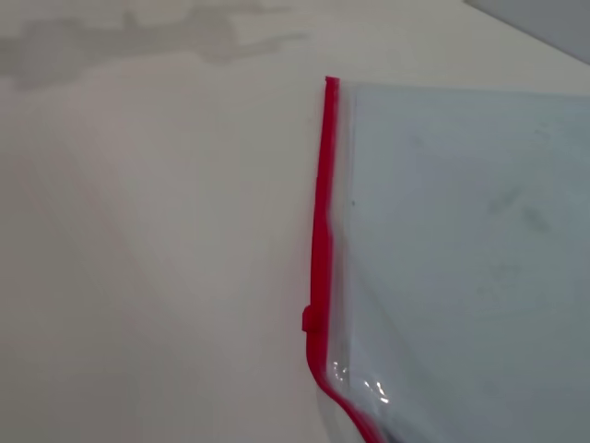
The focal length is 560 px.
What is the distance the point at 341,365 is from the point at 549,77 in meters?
0.273

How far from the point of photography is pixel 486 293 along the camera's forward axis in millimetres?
264

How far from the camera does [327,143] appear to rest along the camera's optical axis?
338 mm

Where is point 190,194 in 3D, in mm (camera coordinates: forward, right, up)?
(306, -61, 16)

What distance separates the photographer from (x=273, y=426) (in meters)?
0.217

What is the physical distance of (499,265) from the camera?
275 mm

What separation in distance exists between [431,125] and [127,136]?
18.8cm

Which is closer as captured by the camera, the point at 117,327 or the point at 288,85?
the point at 117,327

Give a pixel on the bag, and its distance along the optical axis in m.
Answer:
(461, 259), 0.277 m

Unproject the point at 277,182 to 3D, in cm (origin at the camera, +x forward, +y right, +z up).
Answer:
(31.4, -1.3, 2.3)

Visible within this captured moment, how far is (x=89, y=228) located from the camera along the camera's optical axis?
28.7 centimetres

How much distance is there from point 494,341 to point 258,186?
145 mm

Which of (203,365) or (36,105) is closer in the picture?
(203,365)

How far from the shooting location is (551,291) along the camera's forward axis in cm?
26.6

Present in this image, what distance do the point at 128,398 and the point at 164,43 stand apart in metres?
0.283

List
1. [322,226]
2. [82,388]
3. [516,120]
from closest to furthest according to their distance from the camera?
[82,388] < [322,226] < [516,120]

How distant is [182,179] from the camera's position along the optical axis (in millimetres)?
315

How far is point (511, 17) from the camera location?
17.45 inches
